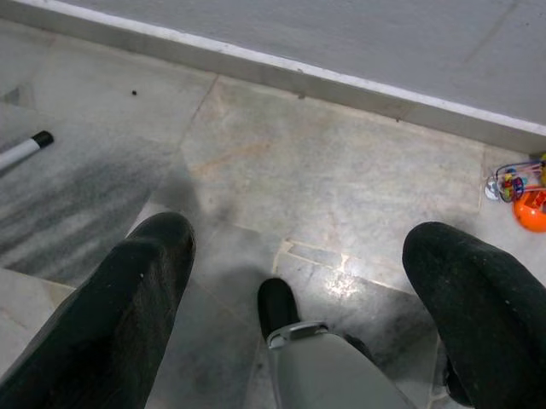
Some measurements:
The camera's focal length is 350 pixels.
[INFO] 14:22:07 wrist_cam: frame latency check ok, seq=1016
What depth would a depth sensor at the camera report for point (386, 322) in inches? 25.8in
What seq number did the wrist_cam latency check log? seq 1016
Depth of the marble floor at pixel (341, 178) from the viewer in inches? 27.6in
Which is closer: point (504, 77), point (62, 227)? point (504, 77)
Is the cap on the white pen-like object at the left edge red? No, its tip is black.
how far away is point (252, 77) from the camera in this shot
Report lengths in inches. 28.0in
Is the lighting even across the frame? No, there's a bright glare spot on the floor near the center and soft shadows around the dark fingers.
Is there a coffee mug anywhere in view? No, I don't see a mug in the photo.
